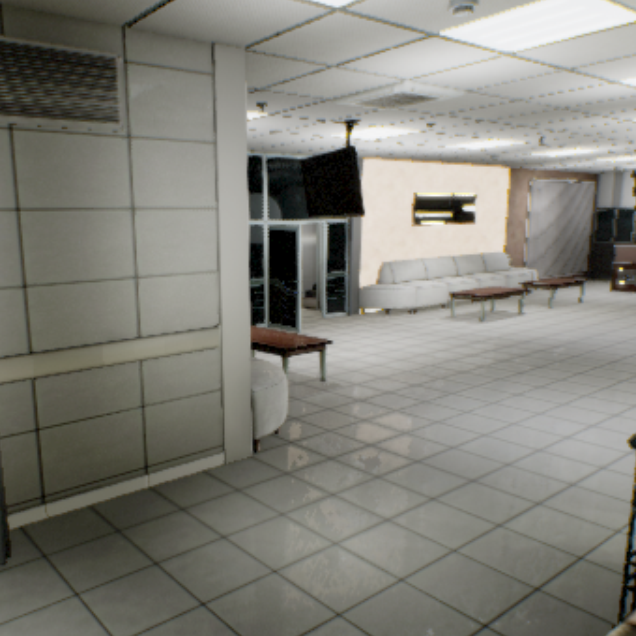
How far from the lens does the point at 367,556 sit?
3627 millimetres

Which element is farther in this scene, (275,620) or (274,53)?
(274,53)

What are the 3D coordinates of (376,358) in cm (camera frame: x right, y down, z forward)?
(80, 62, 911)

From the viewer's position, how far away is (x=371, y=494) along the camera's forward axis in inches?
176

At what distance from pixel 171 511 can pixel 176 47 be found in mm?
3305

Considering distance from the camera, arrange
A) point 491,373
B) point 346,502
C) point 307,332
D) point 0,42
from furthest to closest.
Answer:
1. point 307,332
2. point 491,373
3. point 346,502
4. point 0,42

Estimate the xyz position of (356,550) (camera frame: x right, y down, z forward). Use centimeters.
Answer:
(21, 143, 368)

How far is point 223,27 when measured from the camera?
13.5ft

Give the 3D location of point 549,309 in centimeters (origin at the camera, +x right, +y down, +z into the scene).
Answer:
(490, -13, 1418)

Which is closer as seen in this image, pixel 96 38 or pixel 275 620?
pixel 275 620

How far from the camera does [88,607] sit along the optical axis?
2.95 meters

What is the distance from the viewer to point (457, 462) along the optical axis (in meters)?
5.16

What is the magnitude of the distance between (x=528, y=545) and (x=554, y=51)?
391cm

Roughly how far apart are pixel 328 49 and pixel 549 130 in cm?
638

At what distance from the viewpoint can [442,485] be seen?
15.4 ft

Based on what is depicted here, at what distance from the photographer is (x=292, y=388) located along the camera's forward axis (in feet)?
24.2

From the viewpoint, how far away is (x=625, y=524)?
13.8 ft

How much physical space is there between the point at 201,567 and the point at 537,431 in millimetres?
3791

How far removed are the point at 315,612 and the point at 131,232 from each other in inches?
108

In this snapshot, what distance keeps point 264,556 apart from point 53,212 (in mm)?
2569

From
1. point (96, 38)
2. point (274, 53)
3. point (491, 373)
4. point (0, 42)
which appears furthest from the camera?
point (491, 373)

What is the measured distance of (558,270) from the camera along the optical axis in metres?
19.5

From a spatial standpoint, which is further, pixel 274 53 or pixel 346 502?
pixel 274 53
